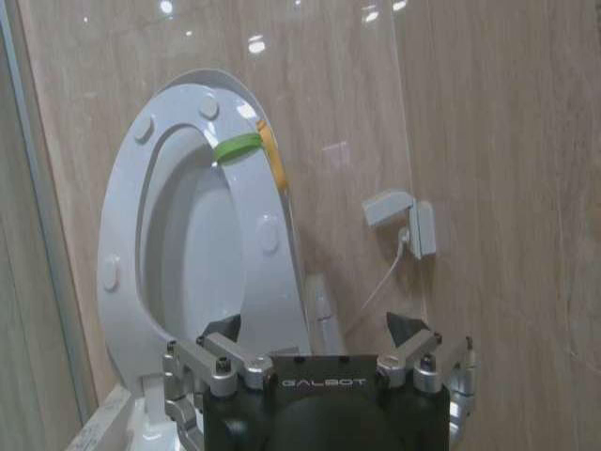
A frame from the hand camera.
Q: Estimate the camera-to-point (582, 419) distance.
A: 328mm
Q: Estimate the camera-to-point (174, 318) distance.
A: 623mm
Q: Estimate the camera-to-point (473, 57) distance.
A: 463mm
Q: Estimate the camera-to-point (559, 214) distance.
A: 325mm
